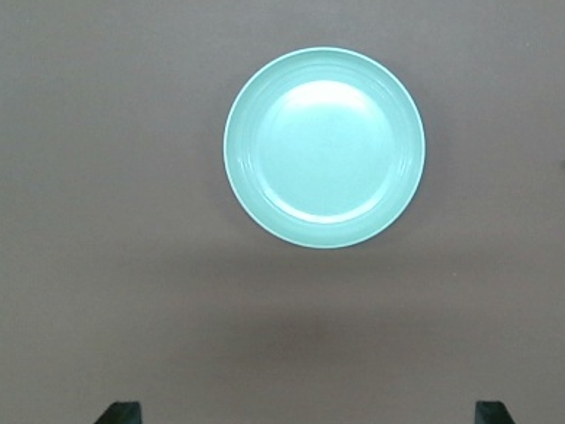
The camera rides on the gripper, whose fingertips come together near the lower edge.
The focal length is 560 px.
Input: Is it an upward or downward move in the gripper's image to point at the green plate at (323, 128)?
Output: Up
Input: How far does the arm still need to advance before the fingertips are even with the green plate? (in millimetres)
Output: Around 415 mm
